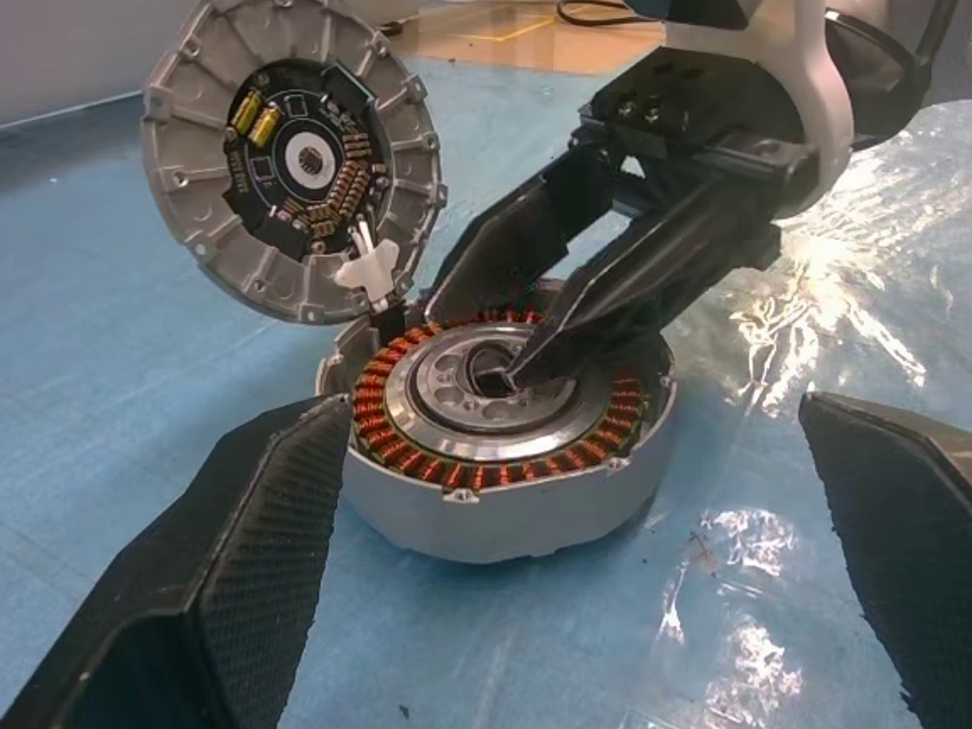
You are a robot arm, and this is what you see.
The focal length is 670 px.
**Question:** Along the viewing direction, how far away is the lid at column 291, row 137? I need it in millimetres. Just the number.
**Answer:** 181

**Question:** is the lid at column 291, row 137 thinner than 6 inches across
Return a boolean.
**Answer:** true

